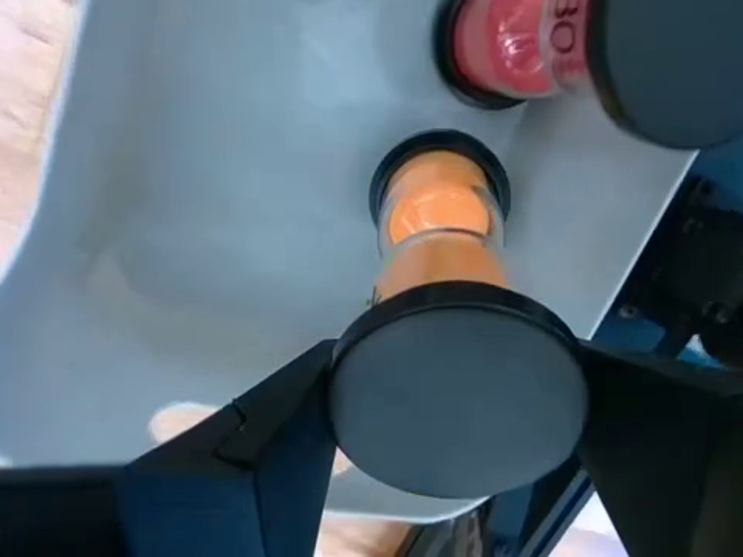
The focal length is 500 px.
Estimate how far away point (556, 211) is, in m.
0.194
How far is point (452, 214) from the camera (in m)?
0.135
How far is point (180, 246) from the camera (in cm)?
17.7
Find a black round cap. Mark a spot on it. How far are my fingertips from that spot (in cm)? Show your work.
Where the fingertips would meet: at (457, 363), depth ≈ 10.9 cm
Black round cap: at (458, 392), depth ≈ 8.2 cm
Ahead = object depth − fingertip depth = 8.2 − 10.9 = -2.7 cm
Right of the fingertips ≈ -0.2 cm
Down from the fingertips ≈ 0.0 cm
Straight-line distance = √(ahead² + right² + down²) = √((-2.7)² + (-0.2)² + 0.0²) = 2.7 cm
